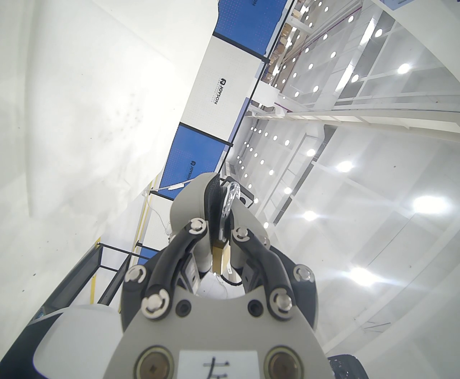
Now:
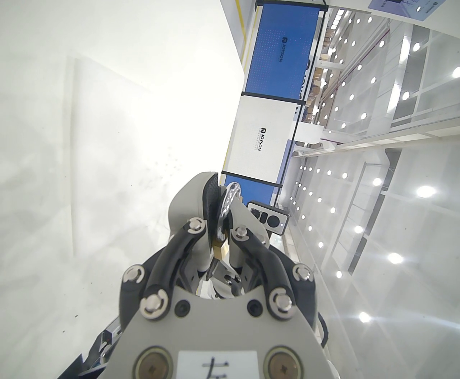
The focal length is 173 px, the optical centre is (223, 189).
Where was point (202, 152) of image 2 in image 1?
[164, 102]
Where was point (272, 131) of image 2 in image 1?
[232, 85]
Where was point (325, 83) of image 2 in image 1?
[290, 43]
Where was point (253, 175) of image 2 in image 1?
[206, 130]
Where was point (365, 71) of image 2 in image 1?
[328, 43]
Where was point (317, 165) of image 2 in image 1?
[266, 129]
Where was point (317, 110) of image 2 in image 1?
[278, 71]
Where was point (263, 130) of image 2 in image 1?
[222, 81]
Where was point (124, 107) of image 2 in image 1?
[90, 40]
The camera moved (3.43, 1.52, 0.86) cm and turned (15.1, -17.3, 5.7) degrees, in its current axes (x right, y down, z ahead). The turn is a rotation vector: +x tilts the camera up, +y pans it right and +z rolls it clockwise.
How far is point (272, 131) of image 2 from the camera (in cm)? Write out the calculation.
In image 1: (232, 85)
Lens distortion: small
Corrected for the turn = (232, 85) rotated by (-15.1, 17.3, -5.7) degrees = (275, 133)
Disparity in x = 275 − 272 = 3 px, too small to triangulate
Depth ≈ 297.7 cm
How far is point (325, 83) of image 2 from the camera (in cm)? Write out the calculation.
In image 1: (290, 43)
Lens distortion: too large to triangulate
Depth ≈ 818.5 cm
